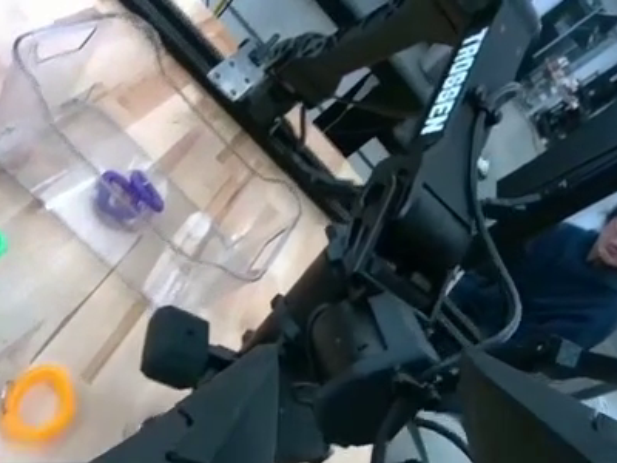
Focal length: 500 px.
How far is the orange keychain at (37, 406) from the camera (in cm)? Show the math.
True span ≈ 5.4 cm
Edge pixels: (37, 366), (37, 440)
Apparent span = 440 - 366 = 74 px
Distance = focal length × true span / apparent span = 500 × 5.4 / 74 = 36.5 cm
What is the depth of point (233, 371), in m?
0.09
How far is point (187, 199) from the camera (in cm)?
57.1
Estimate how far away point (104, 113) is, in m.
0.54
